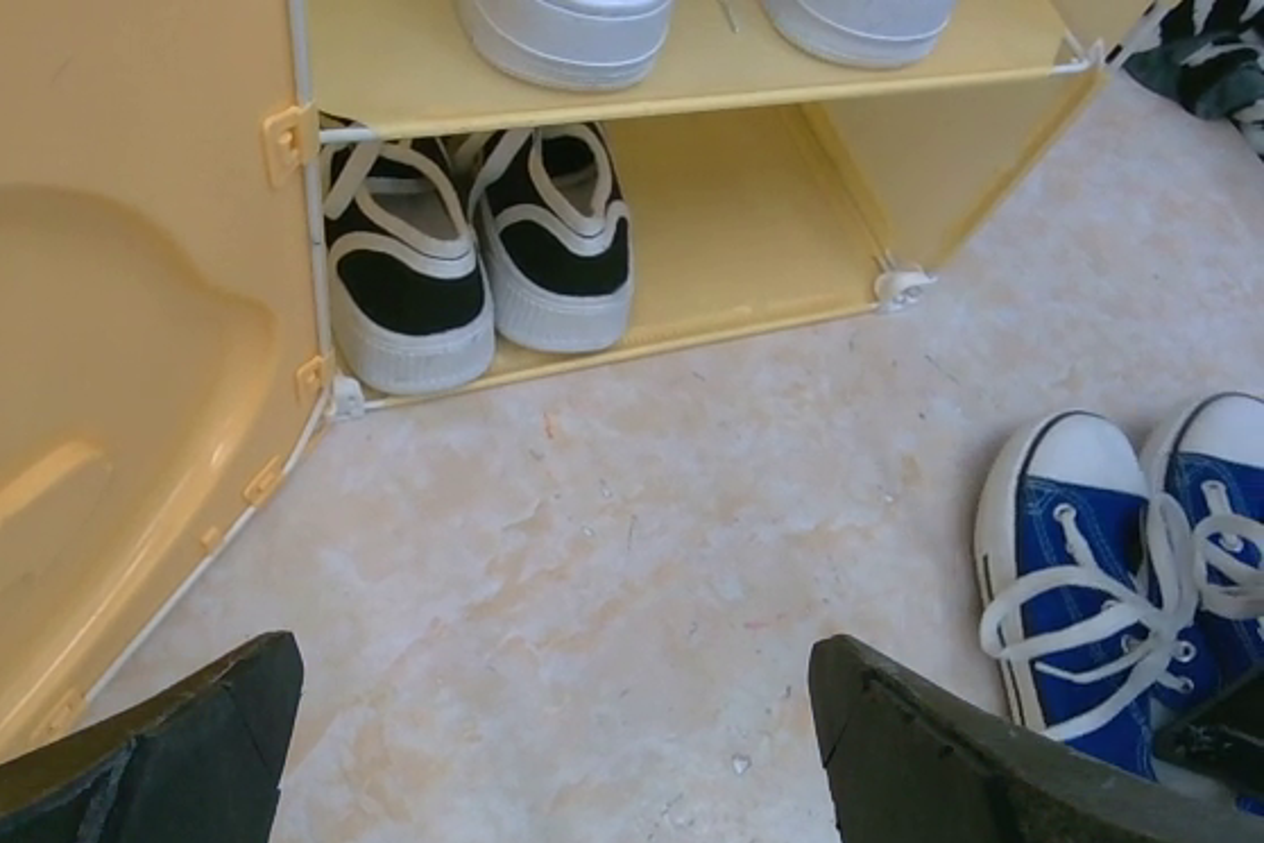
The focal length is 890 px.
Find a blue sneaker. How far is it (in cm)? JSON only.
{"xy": [1095, 644], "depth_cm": 41.5}
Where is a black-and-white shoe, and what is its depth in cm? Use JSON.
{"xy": [406, 273], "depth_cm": 38.1}
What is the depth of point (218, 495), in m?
0.356
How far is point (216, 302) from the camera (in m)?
0.287
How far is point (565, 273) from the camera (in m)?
0.413
